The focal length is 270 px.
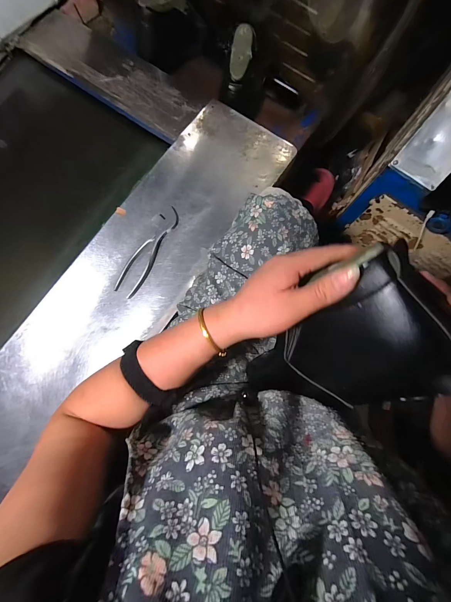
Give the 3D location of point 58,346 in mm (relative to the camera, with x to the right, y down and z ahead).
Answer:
(-312, 86, 511)

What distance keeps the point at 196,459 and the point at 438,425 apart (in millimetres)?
288

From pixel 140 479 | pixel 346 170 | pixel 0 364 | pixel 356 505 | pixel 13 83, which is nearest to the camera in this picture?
pixel 356 505

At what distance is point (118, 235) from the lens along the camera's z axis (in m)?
0.55

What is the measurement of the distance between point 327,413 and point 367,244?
89.1 cm

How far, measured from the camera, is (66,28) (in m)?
0.68

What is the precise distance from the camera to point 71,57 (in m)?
0.65

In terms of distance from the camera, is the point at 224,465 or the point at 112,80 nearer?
the point at 224,465

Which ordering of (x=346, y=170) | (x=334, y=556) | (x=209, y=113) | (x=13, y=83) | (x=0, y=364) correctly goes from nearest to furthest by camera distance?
1. (x=334, y=556)
2. (x=0, y=364)
3. (x=209, y=113)
4. (x=13, y=83)
5. (x=346, y=170)

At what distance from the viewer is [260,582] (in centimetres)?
15.5

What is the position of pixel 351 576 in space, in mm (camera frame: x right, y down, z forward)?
(69, 152, 151)

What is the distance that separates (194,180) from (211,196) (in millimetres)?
48

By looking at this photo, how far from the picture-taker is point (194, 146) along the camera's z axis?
1.850 feet

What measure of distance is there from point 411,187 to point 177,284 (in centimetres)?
64.7

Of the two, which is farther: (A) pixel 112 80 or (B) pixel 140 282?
(A) pixel 112 80

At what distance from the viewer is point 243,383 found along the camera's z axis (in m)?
0.42

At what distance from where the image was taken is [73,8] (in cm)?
68.8

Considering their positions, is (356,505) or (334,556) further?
(356,505)

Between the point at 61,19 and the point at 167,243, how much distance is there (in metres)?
0.67

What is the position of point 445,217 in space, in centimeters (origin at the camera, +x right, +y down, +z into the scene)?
(53.9, -20.5, 66.8)

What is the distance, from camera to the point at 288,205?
44.8cm

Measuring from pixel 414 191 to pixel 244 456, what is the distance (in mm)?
785

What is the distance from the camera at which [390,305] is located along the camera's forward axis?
226mm
